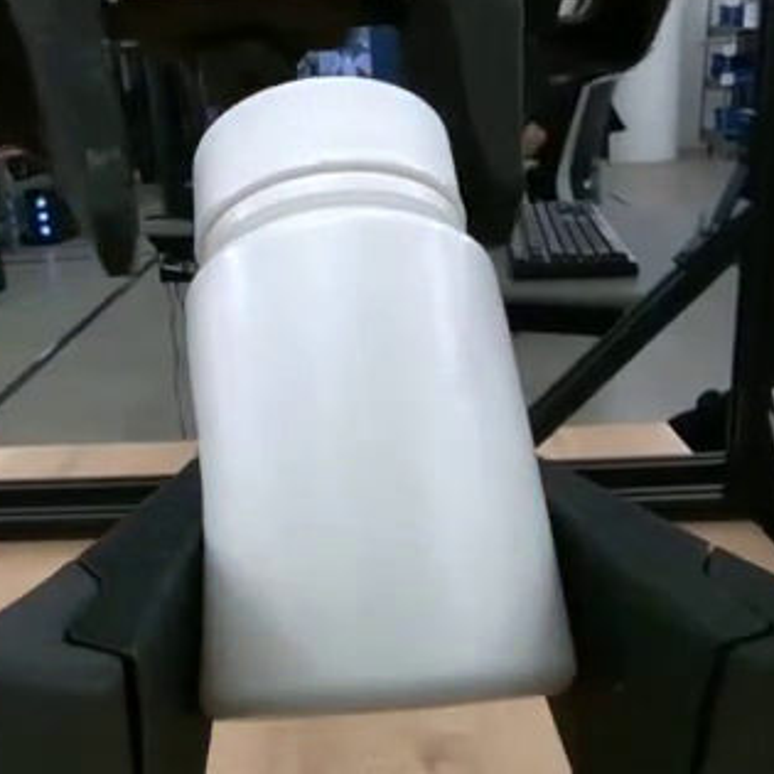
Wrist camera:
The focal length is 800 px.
- the white bottle width estimate: 3.4 cm
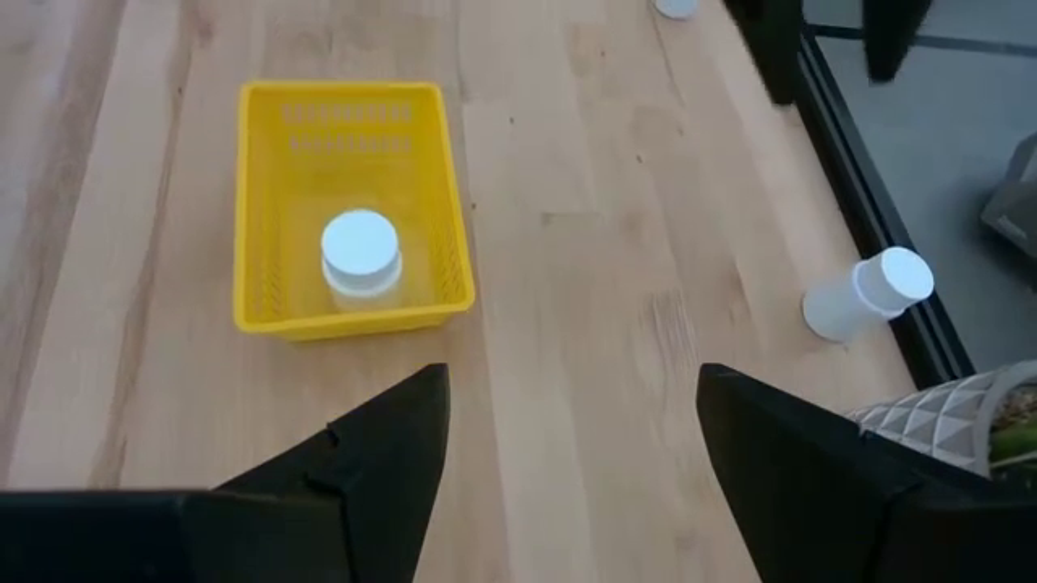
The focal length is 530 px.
- the white cap at x=895, y=282 width estimate: 4.2 cm
